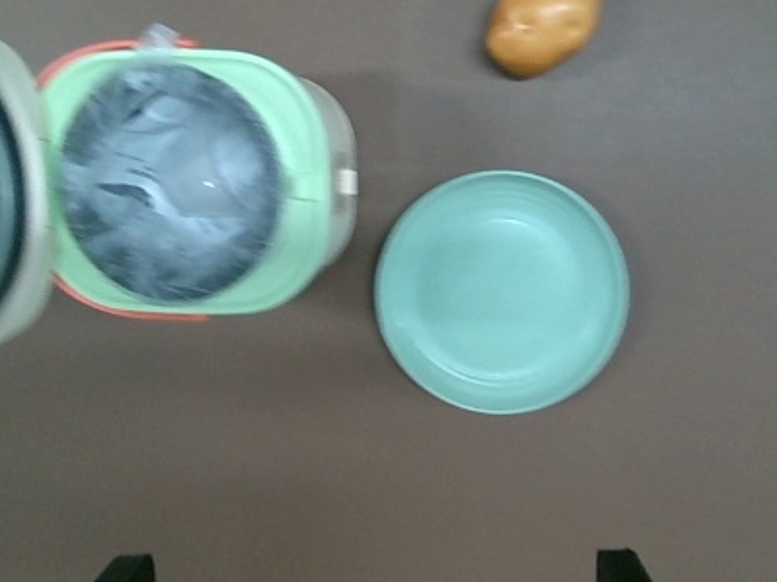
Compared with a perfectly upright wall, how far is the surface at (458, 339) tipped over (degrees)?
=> 88°
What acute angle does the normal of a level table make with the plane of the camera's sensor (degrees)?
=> 77°
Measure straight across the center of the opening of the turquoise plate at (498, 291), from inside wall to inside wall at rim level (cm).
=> 19 centimetres
